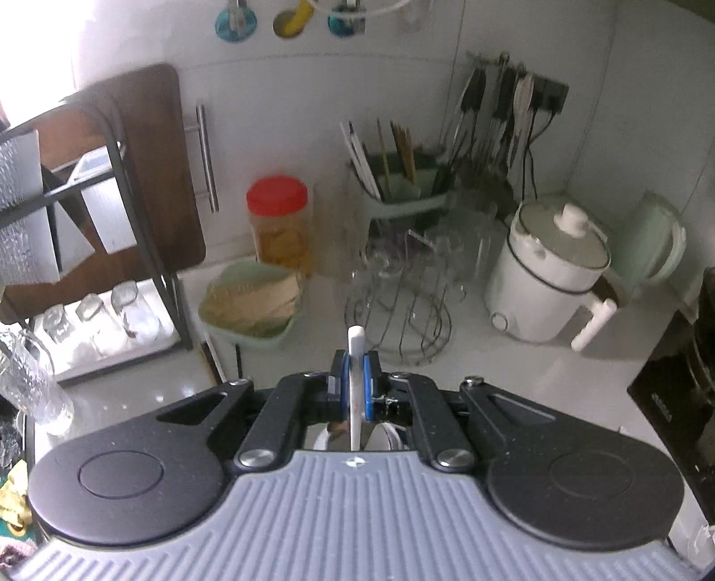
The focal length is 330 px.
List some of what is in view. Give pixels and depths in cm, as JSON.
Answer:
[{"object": "white electric pot", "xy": [548, 285], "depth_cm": 42.9}]

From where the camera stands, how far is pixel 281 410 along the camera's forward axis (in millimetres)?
78

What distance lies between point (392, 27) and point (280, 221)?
361 millimetres

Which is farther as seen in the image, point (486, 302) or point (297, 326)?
point (486, 302)

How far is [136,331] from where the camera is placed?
0.431m

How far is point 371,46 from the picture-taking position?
1.415ft

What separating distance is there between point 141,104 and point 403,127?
1.438ft

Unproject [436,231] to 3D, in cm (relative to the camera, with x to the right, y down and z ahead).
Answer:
(11.8, -7.4, 49.1)

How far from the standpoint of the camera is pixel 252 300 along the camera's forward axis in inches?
17.70

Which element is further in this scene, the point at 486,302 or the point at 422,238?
the point at 486,302

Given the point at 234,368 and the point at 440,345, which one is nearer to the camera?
the point at 234,368

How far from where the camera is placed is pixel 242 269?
19.76 inches

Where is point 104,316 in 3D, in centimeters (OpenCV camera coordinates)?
(-38.4, 5.4, 40.3)

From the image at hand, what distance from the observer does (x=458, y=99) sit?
56.7cm

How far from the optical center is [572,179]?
927 millimetres

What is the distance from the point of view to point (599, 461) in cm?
4.8

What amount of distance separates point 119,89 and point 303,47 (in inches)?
10.37

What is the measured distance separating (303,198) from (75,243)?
0.329 metres
